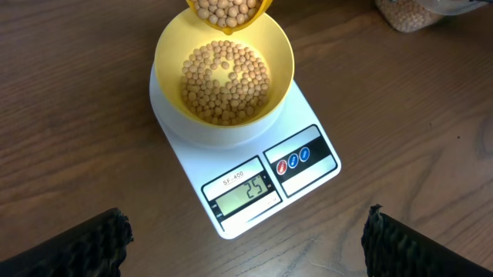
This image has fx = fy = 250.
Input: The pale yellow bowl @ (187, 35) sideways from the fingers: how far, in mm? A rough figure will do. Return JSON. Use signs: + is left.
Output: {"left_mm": 57}
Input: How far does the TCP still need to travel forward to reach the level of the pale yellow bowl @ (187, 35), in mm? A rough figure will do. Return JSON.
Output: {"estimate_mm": 182}
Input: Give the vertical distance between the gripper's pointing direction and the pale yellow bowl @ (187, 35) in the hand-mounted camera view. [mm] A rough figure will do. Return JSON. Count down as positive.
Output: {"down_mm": -57}
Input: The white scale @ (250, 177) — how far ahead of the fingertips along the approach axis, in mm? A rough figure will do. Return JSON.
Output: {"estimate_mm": 143}
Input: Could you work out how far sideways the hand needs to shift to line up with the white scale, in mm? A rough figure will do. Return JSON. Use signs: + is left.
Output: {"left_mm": -3}
